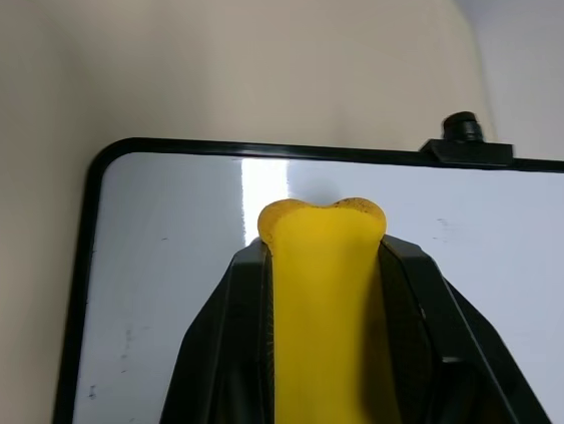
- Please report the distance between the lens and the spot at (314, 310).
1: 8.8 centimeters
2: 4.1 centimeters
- 1
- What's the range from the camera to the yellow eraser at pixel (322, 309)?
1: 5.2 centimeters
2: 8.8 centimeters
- 2
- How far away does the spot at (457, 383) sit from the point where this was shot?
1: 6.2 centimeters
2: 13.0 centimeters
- 1
